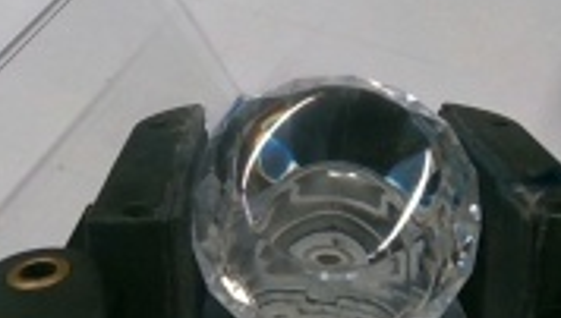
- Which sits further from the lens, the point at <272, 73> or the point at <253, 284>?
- the point at <272, 73>
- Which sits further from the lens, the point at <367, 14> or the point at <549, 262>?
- the point at <367, 14>
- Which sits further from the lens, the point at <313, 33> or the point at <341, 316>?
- the point at <313, 33>
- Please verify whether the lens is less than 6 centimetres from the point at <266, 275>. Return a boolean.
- false
